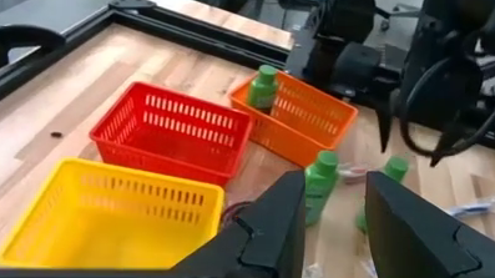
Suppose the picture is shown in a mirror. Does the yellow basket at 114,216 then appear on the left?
No
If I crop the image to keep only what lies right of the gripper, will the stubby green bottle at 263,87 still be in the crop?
No
